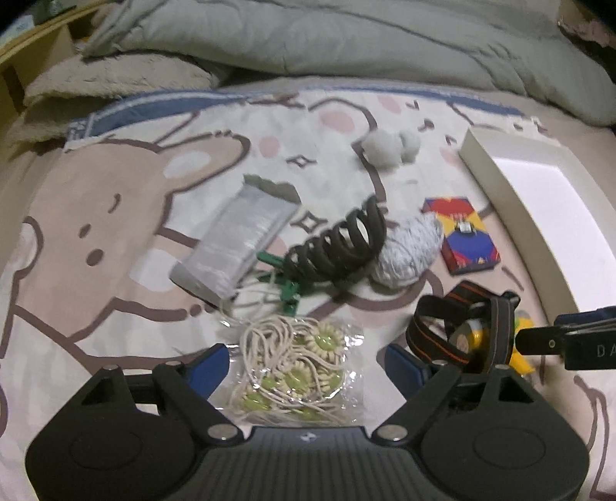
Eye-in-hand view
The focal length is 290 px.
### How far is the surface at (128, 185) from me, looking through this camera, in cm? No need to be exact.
~31 centimetres

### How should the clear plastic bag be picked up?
Gently pinch it from both sides.

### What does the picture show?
A black gripper hovers over a bed with a bear-print sheet, where a clear bag of cords, a black coil, a crumpled white ball, an open white box and other small items lie.

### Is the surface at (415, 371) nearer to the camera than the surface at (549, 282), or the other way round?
the surface at (415, 371)

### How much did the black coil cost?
Can't tell from the photo.

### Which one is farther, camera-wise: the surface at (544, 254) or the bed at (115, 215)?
the bed at (115, 215)

